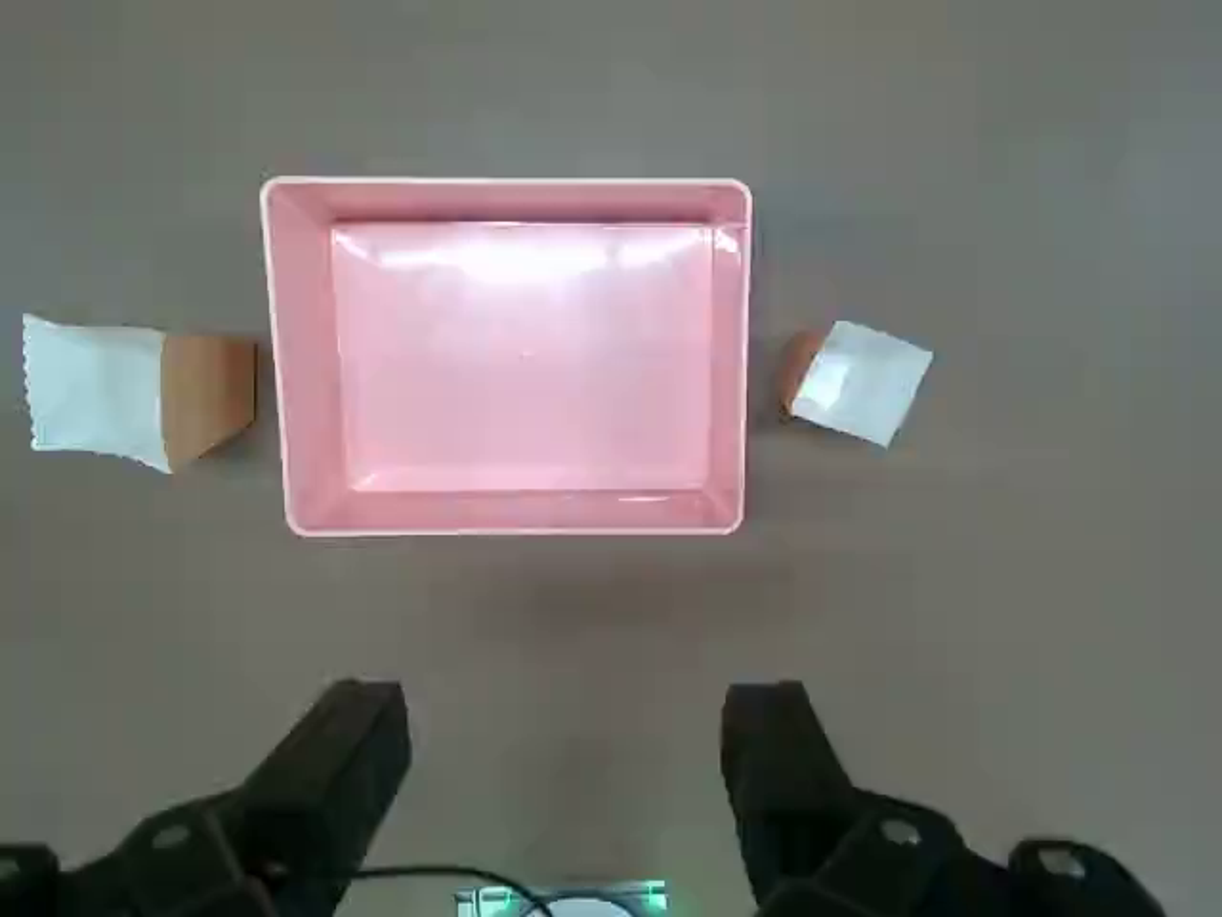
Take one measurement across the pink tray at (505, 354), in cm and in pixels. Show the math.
True size ≈ 24.1 cm
Opposite edges: (506, 180), (506, 533)
Size in the image = 533 − 180 = 353 px
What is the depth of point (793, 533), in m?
0.632
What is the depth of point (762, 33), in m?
0.558
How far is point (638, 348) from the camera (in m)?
0.598
